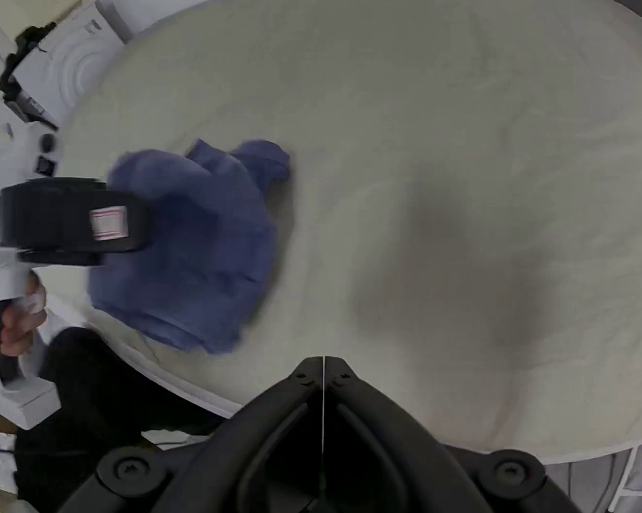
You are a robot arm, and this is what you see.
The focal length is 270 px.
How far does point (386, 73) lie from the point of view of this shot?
Maybe 0.252 meters.
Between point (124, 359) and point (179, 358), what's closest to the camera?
It looks like point (179, 358) is nearer.
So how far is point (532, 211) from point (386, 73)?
My estimate is 0.208 meters.
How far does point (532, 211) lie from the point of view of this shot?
I'd estimate 0.171 meters.
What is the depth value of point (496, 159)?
I'd say 0.191 meters.
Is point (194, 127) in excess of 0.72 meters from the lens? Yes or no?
No
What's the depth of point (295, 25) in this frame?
Its depth is about 0.349 meters.
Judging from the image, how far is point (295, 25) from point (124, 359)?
About 0.571 meters, straight-line.
